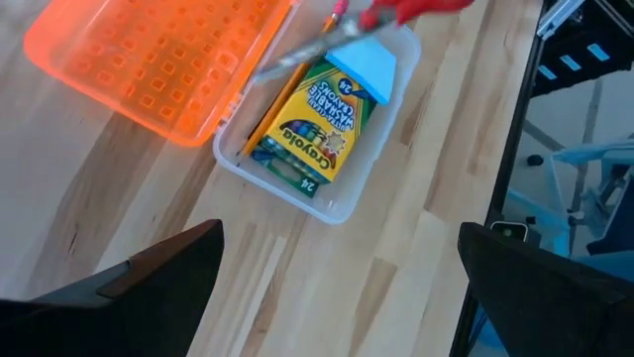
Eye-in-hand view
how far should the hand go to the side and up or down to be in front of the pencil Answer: Left: 0.028 m; up: 0.048 m.
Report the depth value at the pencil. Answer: ~0.306 m.
